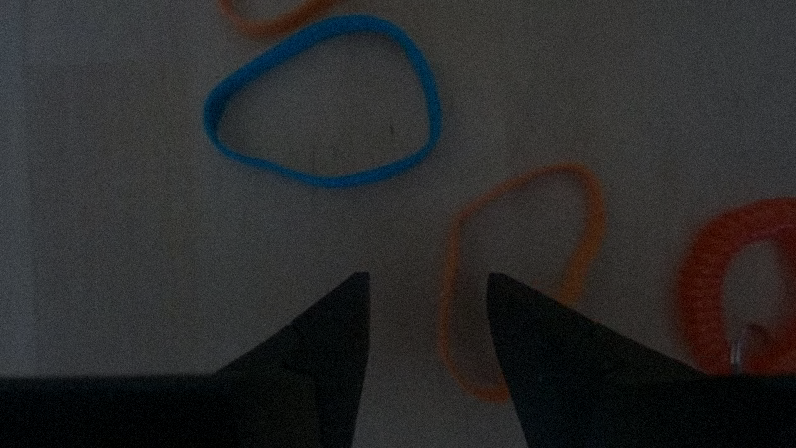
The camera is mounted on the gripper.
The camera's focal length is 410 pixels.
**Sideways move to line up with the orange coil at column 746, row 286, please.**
0.095 meters right.

